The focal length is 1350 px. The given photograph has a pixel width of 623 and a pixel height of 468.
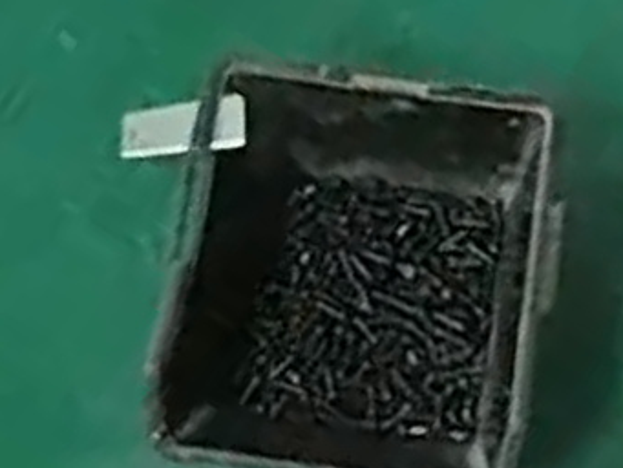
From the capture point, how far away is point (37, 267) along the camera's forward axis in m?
0.501

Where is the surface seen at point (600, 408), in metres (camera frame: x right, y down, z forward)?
(0.103, 0.062, 0.477)

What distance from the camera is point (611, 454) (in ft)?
1.540

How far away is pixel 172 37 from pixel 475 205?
0.441 ft

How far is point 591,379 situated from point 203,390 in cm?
13.8

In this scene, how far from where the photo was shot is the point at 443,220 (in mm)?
484

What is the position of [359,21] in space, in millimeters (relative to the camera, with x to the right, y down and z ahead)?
(18, -80, 513)

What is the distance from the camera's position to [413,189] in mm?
486

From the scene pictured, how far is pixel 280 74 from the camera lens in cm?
44.8

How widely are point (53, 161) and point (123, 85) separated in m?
0.039

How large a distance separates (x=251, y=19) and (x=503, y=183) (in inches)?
4.60

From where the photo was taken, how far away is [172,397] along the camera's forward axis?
457 mm

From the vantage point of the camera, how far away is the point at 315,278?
47.6 centimetres

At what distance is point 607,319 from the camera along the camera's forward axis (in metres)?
0.486

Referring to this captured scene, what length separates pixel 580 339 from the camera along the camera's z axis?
1.592 feet

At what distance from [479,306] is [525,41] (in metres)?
0.107

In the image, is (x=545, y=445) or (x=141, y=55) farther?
(x=141, y=55)

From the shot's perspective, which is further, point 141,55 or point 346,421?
point 141,55

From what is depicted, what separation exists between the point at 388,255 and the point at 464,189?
0.121 feet

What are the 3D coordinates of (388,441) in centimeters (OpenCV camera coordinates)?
(2.6, 7.1, 45.9)
